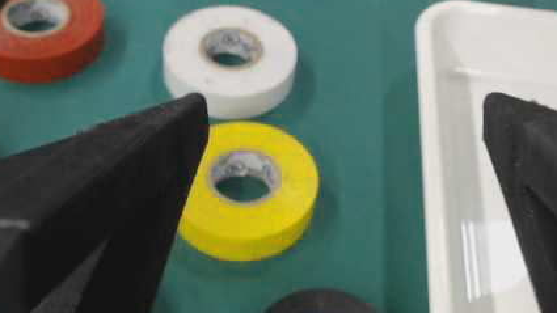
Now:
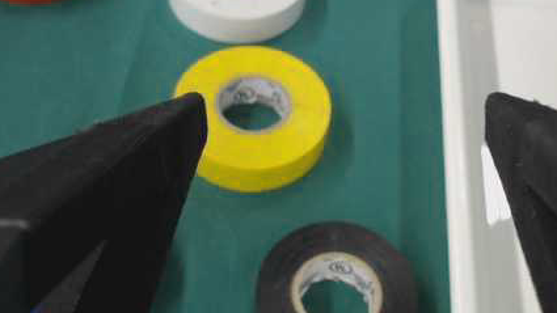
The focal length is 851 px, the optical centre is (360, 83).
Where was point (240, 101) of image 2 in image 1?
[231, 174]
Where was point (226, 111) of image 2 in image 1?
[218, 184]
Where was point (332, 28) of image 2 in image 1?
[319, 104]
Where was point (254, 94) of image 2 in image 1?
[245, 168]
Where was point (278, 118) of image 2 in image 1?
[267, 190]
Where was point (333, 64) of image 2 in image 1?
[320, 139]
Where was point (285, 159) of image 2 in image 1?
[274, 228]
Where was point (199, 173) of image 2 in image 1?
[192, 243]
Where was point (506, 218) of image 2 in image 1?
[486, 285]
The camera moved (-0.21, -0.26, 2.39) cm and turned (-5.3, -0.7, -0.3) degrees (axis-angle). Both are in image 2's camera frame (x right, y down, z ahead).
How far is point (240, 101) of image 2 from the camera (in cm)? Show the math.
Match in image 1: (231, 174)
Lens distortion: small
Without the rotation = (231, 174) rotated by (5.3, 0.7, 0.3) degrees = (242, 94)
Shift in y = 94 - 101 = -7 px, too small to triangulate
Estimated depth ≈ 41.2 cm
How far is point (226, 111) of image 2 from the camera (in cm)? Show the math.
Match in image 1: (218, 184)
Lens distortion: small
Without the rotation = (218, 184) rotated by (5.3, 0.7, 0.3) degrees = (229, 104)
Shift in y = 104 - 111 = -7 px, too small to triangulate
Estimated depth ≈ 41.2 cm
